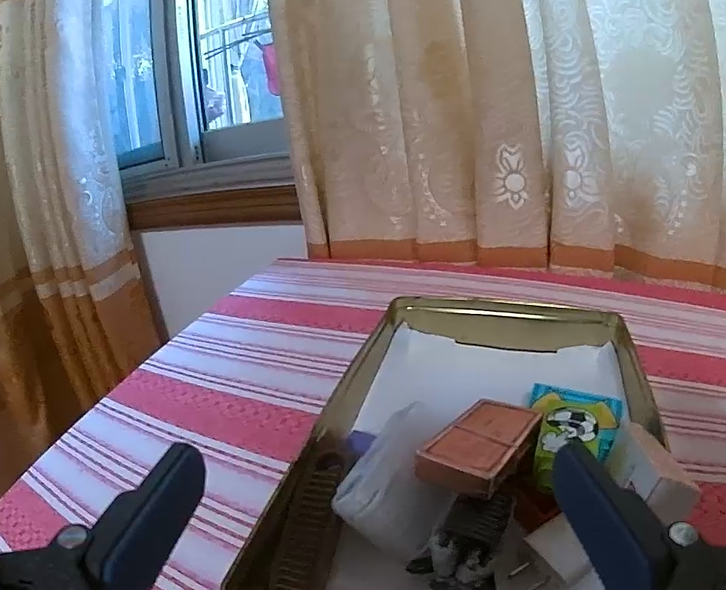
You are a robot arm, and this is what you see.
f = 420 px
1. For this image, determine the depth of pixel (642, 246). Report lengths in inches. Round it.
Approx. 18 in.
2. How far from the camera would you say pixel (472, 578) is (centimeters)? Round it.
Approx. 14 cm.
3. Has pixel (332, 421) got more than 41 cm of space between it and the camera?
No.
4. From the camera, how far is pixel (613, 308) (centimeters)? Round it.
Approx. 41 cm.
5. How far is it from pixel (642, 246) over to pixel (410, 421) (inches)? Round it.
Approx. 17 in.
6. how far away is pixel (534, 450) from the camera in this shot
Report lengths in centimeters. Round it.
Approx. 20 cm.
